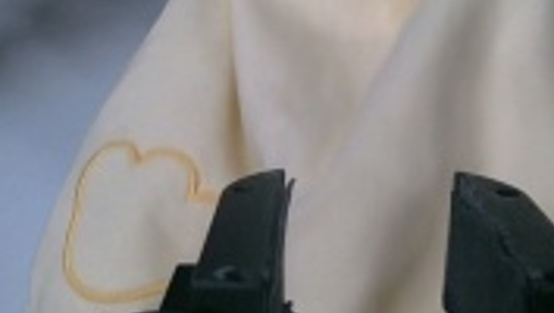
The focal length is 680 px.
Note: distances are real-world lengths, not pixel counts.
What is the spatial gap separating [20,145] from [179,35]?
116mm

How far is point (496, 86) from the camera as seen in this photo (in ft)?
0.626

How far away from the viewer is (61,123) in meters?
0.326

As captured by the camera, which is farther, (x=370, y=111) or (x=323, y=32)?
(x=323, y=32)

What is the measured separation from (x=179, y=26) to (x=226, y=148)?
0.055m

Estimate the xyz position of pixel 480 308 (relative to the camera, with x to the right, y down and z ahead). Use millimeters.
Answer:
(26, 19, 86)

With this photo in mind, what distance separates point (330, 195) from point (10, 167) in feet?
0.636

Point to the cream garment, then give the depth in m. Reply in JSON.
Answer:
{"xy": [514, 64], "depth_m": 0.191}

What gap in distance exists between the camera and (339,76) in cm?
23.3

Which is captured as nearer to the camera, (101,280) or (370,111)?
(370,111)

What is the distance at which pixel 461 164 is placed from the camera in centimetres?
18.7

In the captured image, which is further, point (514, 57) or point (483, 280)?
point (514, 57)

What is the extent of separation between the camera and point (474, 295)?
88 mm

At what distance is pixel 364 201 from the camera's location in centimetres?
18.2

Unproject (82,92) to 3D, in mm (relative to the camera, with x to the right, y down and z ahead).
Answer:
(-93, -31, 331)

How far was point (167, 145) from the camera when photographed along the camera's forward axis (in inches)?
9.56

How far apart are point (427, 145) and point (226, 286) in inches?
4.83

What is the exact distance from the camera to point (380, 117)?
0.618 feet
